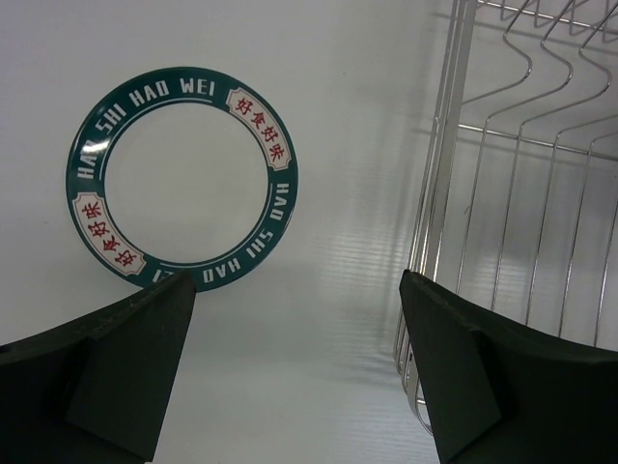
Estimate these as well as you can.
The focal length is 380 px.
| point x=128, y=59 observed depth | 312 millimetres |
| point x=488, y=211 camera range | 322 millimetres |
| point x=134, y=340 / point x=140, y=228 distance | 227 millimetres |
